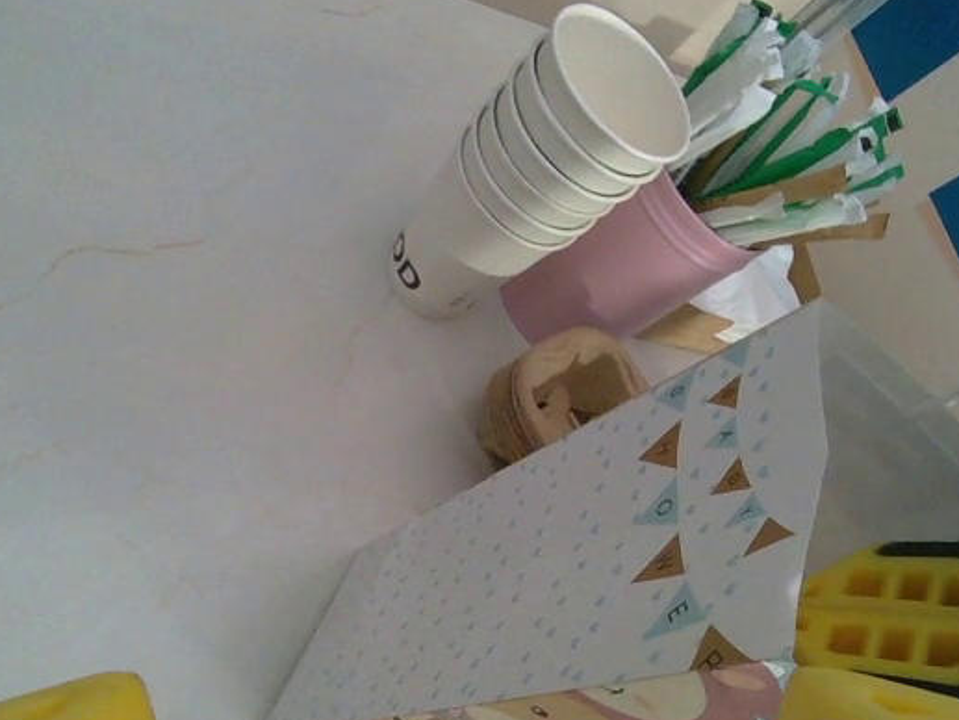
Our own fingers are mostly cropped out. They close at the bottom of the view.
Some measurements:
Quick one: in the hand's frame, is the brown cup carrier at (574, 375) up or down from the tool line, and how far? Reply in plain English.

Shift 9.7 cm down.

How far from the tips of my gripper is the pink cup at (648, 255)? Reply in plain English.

The pink cup at (648, 255) is 38.9 cm away.

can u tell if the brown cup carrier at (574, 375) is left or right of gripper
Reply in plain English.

right

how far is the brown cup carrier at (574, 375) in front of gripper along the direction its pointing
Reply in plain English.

Estimated 37.0 cm.

